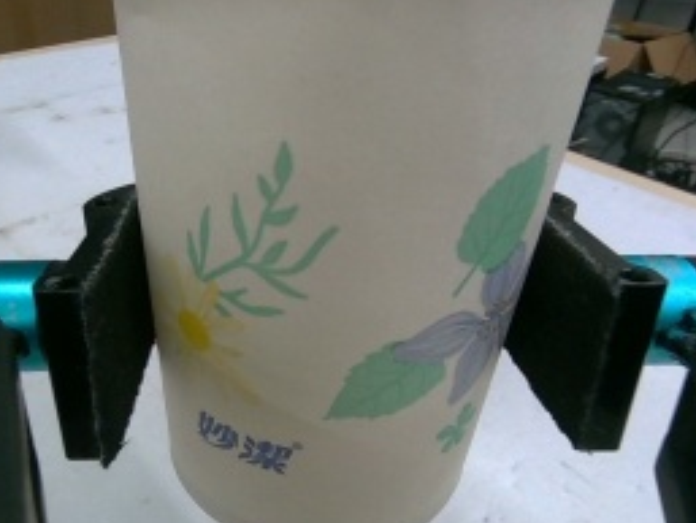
Along the camera's viewing axis, the spot at [461, 90] is 6.3 centimetres out.
Along the camera's viewing axis, the spot at [236, 266] is 7.3 centimetres out.
Along the camera's viewing axis, the spot at [605, 136] is 171.8 centimetres out.
Along the camera's viewing axis, the spot at [561, 126] is 7.5 centimetres out.
